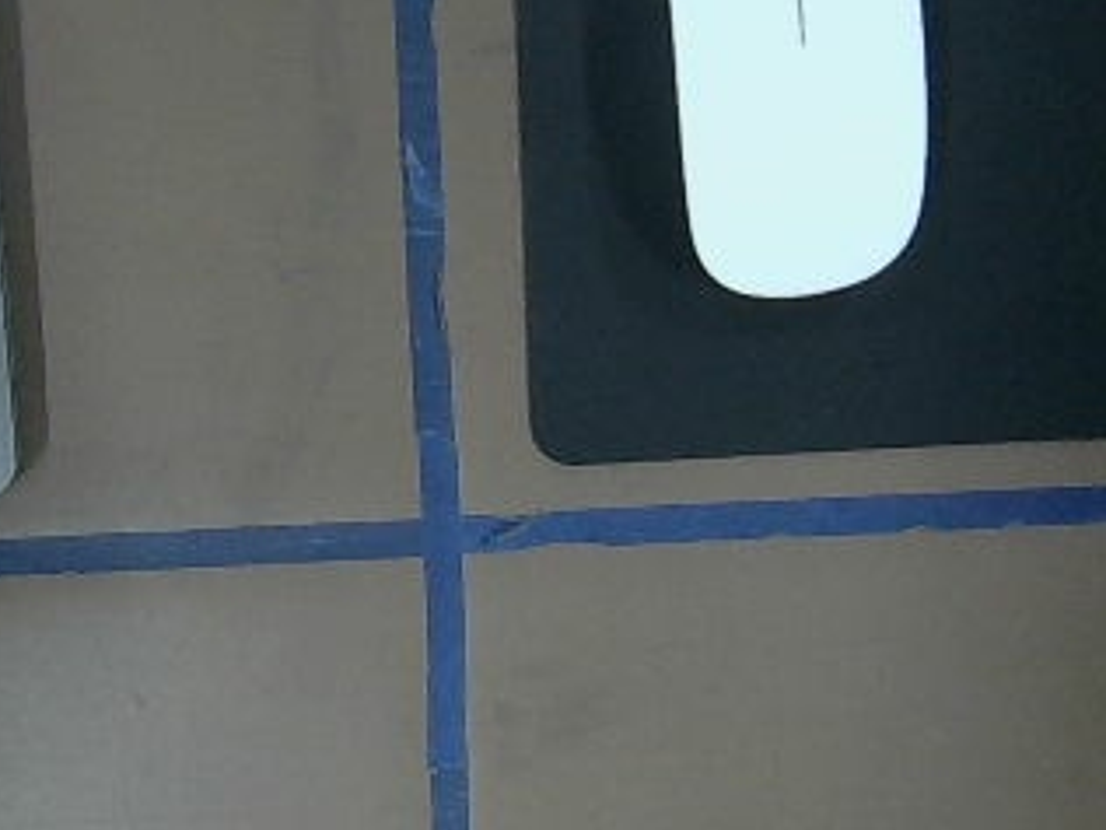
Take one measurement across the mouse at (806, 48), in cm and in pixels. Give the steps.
Physical size ≈ 5.8 cm
Endpoints: (672, 60), (920, 39)
Apparent size = √((920 - 672)² + (60 - 39)²) = 249 px
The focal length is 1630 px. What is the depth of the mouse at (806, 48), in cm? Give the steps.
Depth = focal length × physical size / apparent size = 1630 × 5.8 / 249 = 38.0 cm
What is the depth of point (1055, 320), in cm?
41.1
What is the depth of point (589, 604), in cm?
42.5
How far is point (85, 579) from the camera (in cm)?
42.5
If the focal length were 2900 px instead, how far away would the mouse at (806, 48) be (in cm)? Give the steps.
Depth = focal length × physical size / apparent size = 2900 × 5.8 / 249 = 67.6 cm
